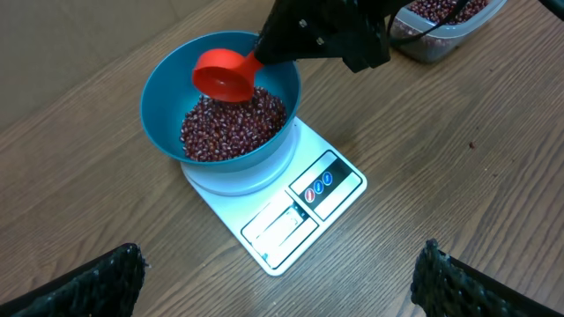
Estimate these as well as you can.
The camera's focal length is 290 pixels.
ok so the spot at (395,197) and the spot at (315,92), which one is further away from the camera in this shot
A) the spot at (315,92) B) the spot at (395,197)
A
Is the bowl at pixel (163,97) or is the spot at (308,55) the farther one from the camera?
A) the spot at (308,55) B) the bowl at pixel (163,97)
B
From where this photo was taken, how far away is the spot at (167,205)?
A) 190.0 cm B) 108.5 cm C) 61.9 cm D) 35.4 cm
D
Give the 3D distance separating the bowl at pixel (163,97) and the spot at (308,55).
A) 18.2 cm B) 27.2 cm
A
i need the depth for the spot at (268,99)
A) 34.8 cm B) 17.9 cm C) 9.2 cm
A
